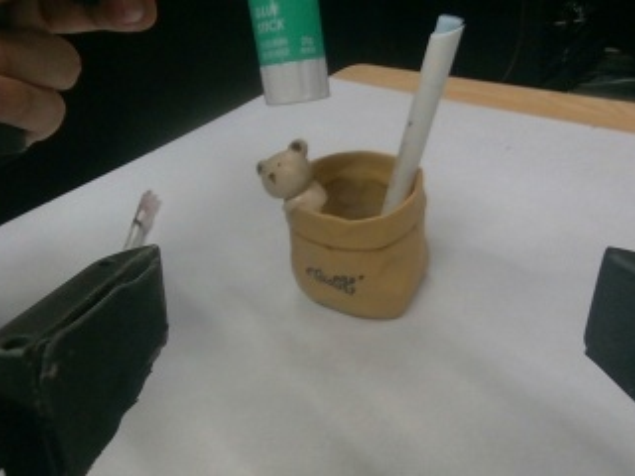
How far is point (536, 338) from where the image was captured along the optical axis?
223 mm

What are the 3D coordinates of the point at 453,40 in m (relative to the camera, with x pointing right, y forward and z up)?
(0.059, 0.184, 0.085)

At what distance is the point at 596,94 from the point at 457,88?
1458mm

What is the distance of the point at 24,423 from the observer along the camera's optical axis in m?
0.058

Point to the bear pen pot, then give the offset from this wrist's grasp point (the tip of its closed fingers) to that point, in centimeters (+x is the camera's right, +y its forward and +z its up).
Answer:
(360,233), offset (0.9, 9.9, 0.9)

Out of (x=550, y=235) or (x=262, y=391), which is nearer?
(x=262, y=391)

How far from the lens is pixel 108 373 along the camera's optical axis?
0.069 m

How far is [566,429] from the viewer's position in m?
0.185

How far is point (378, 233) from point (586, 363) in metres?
0.120

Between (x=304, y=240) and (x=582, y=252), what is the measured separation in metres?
0.171

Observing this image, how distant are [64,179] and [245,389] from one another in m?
0.970

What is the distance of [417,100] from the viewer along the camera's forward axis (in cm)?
20.4

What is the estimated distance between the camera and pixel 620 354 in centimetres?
7.7

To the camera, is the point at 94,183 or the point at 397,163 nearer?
the point at 397,163

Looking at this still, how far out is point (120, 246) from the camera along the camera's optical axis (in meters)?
0.378

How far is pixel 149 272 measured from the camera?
8.1 cm

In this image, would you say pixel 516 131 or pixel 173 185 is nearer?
pixel 516 131

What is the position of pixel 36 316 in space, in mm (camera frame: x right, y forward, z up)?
(-41, 64, -11)
